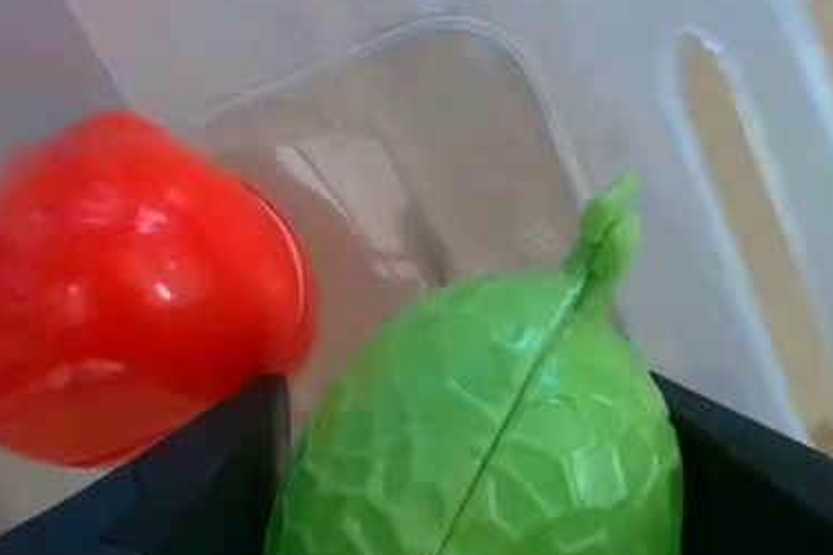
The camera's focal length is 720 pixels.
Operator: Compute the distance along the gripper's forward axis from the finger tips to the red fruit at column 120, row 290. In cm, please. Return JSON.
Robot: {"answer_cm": 0.5}
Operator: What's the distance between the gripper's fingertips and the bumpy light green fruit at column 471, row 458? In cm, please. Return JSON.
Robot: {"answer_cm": 3.8}
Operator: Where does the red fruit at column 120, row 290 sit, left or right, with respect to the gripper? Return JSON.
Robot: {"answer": "left"}
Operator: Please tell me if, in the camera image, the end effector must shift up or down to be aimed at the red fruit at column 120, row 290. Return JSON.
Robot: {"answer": "up"}
